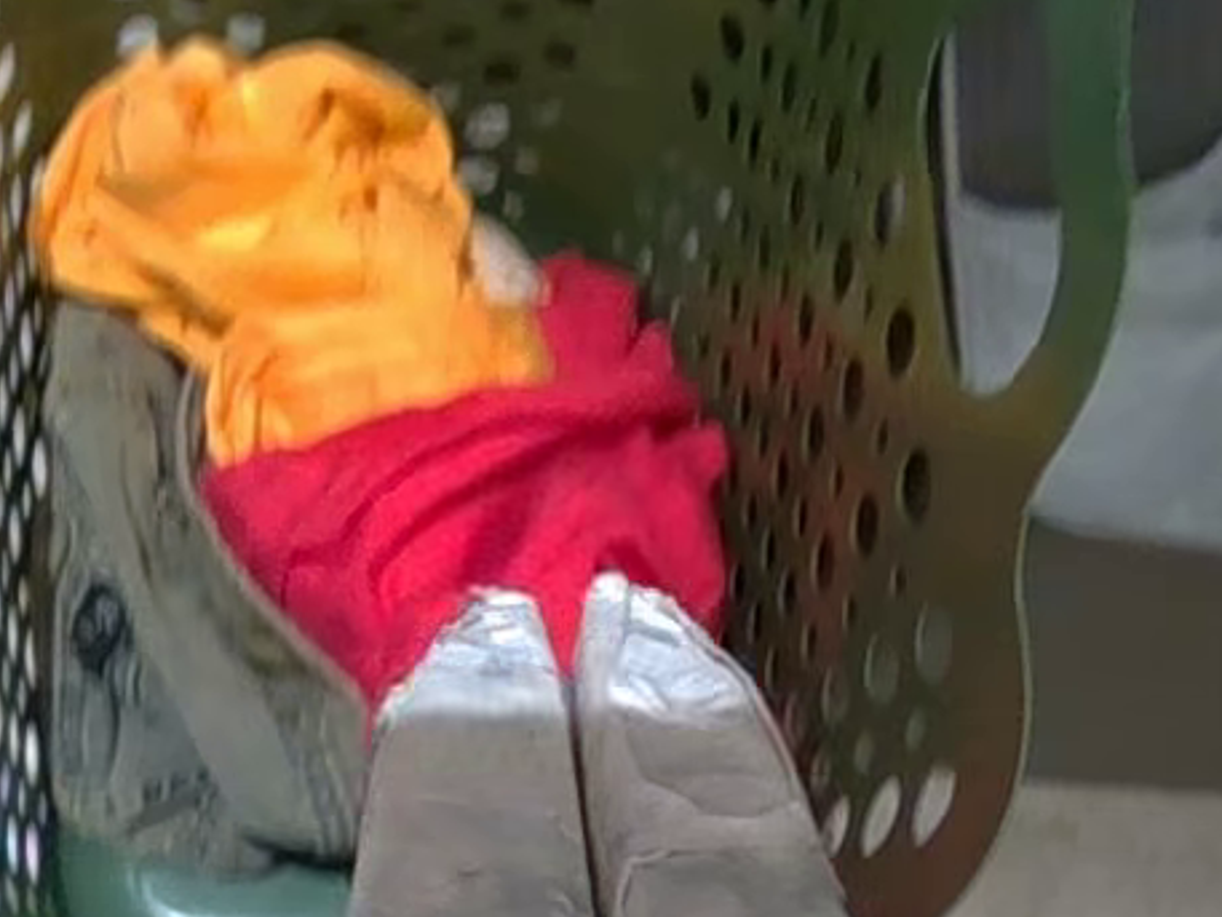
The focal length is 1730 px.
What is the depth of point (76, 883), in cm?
63.9
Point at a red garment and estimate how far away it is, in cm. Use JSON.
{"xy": [538, 485], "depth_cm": 54.2}
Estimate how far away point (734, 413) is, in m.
0.587
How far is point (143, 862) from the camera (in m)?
0.639
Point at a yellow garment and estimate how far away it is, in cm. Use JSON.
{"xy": [255, 209], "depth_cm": 60.4}
